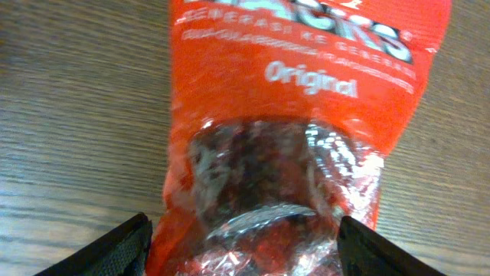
What distance along the pointing axis separates the jaws from the red snack bag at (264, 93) in m?
Roughly 0.018 m

Before grasping the red snack bag, what lateral and vertical alignment move is needed in m?
Right by 0.008 m / up by 0.048 m

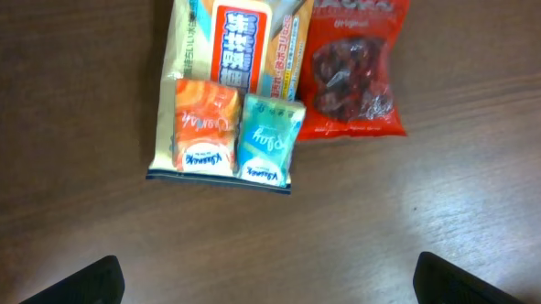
What distance along the pointing axis separates the jaws from the packet at (344, 91) in m?
Roughly 0.207 m

Before grasping the packet at (344, 91), what lateral and vertical alignment move is needed in m?
Right by 0.068 m / up by 0.013 m

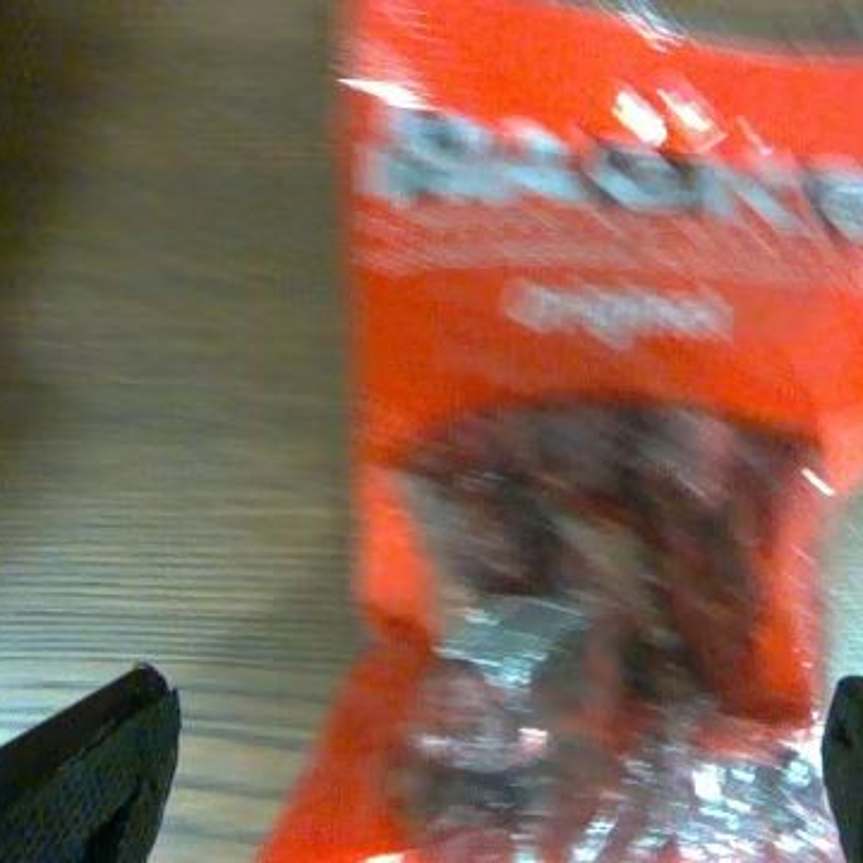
What distance along the pointing axis separates the jaws from the packet at (677, 219) in m?
Roughly 0.070 m

Before grasping the packet at (677, 219), what lateral and vertical alignment move is needed in m?
Right by 0.032 m / up by 0.048 m

